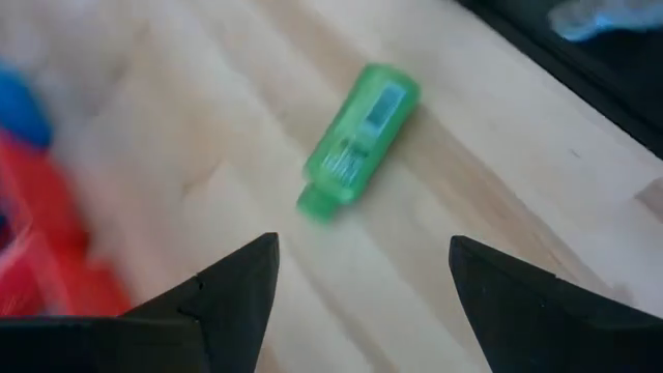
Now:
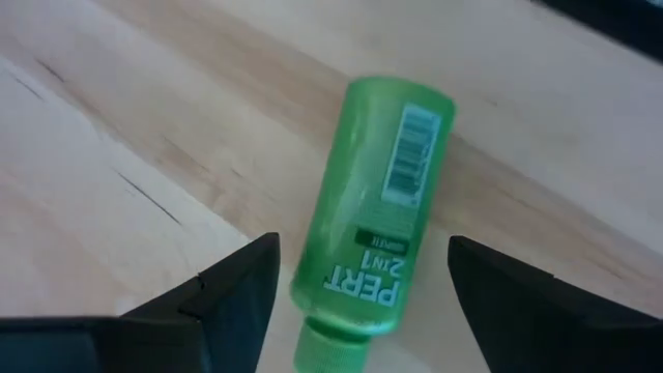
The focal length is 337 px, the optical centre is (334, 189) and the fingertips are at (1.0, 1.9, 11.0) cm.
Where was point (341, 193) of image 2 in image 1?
[341, 119]
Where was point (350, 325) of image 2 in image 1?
[329, 190]
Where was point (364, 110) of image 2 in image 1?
[367, 81]
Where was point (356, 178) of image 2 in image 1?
[350, 113]
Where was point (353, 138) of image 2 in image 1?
[355, 92]
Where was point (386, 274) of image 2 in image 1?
[352, 164]
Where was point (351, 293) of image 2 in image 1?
[331, 169]
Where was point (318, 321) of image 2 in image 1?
[313, 183]
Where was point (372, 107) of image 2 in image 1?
[372, 80]
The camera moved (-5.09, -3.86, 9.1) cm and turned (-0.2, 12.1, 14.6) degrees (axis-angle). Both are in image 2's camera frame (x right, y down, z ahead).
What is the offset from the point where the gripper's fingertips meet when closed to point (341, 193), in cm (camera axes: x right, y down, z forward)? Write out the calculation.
Match in image 1: (341, 119)
Lens distortion: small
Without the rotation = (341, 119) rotated by (0.2, -12.1, -14.6) degrees = (251, 126)
Parallax in x = 251 - 341 = -90 px
Pixels from centre = 251 - 334 = -83 px
Depth = (focal length × move right - pixels from centre × move ahead) / parallax = (337 × (-5.09) - (-83) × 9.1) / (-90) = (-1715.33 - (-755.3)) / (-90) = -960.03 / (-90) = 10.7 cm
Right of the camera = (x - centre x) × depth / focal length = (341 - 334) × 10.7 / 337 = 0.2 cm
Down from the camera = (y - centre y) × depth / focal length = (193 - 189) × 10.7 / 337 = 0.1 cm
From the fingertips = (right, down, depth) - fingertips = (0.2, 0.1, 10.7) - (1.0, 1.9, 11.0) = (-0.8, -1.8, -0.3) cm
Would closing now pinch that exact spot? maybe
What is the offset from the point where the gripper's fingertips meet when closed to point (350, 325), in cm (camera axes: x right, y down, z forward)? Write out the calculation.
Match in image 1: (329, 190)
Lens distortion: small
Without the rotation = (329, 190) rotated by (0.2, -12.1, -14.6) degrees = (258, 199)
Parallax in y = 199 - 325 = -126 px
Pixels from centre = 199 - 189 = 10 px
Depth = (focal length × move down - pixels from centre × move ahead) / parallax = (337 × (-3.86) - 10 × 9.1) / (-126) = (-1300.82 - 91) / (-126) = -1391.82 / (-126) = 11.0 cm
Right of the camera = (x - centre x) × depth / focal length = (350 - 334) × 11.0 / 337 = 0.5 cm
Down from the camera = (y - centre y) × depth / focal length = (325 - 189) × 11.0 / 337 = 4.4 cm
From the fingertips = (right, down, depth) - fingertips = (0.5, 4.4, 11.0) - (1.0, 1.9, 11.0) = (-0.5, 2.5, 0.0) cm
Would closing now pinch that exact spot? no
